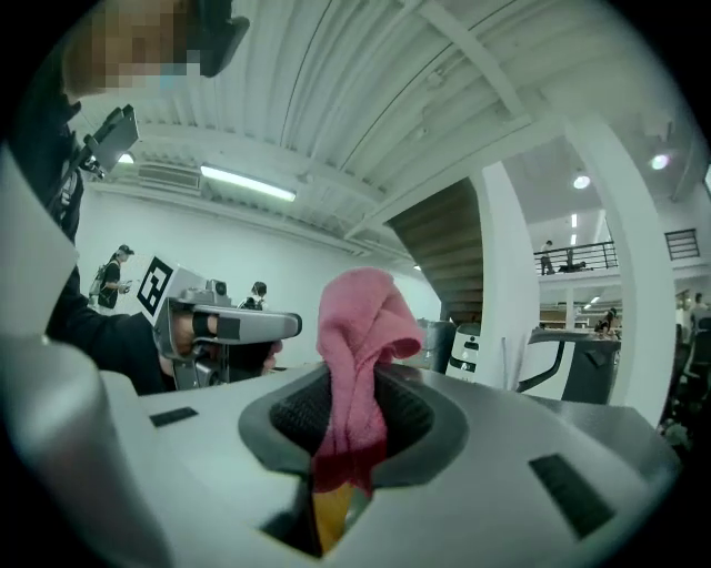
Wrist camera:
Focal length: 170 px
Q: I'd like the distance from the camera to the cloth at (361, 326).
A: 0.09 m
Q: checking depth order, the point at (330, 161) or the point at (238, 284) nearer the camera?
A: The point at (330, 161)
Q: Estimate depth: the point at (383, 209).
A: 2.01 m
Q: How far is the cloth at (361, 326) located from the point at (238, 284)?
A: 3.23 m
